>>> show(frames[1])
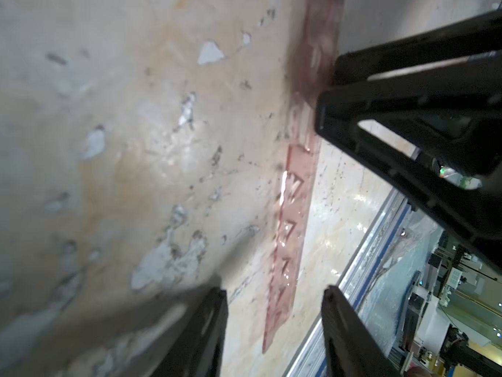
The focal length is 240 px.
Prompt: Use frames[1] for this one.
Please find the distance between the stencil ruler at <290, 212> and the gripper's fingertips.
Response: 36 millimeters.

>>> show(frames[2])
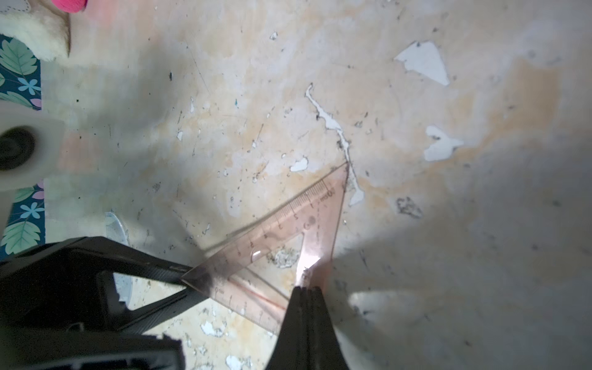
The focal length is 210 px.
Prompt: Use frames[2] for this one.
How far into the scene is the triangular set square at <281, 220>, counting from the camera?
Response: 104 millimeters.

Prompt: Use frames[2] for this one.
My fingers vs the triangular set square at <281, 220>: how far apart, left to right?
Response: Left 12 millimeters.

